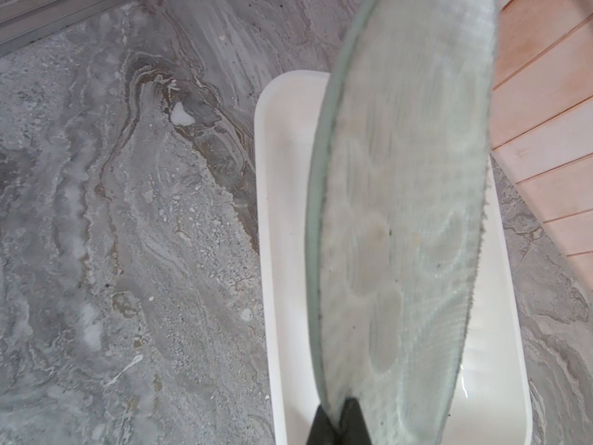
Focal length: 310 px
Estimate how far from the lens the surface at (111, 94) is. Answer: 11.5 in
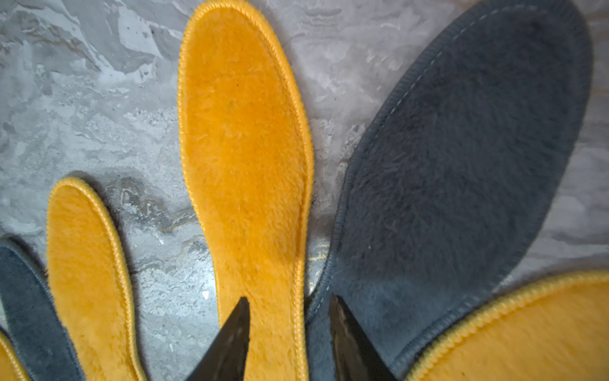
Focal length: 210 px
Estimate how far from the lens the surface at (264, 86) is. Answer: 4.5 in
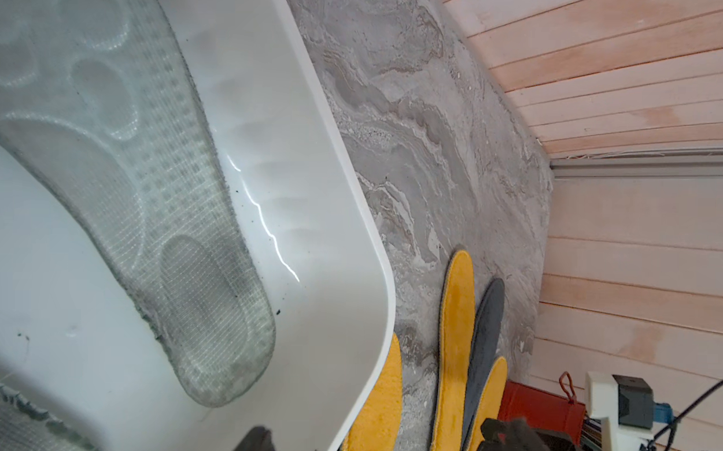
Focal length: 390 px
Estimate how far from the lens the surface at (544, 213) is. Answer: 26.7 in
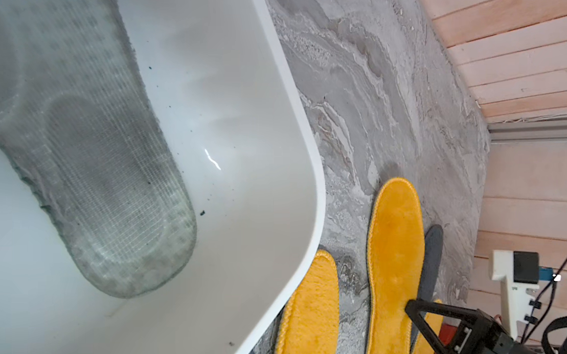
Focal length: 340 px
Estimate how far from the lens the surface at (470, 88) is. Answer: 23.3 in
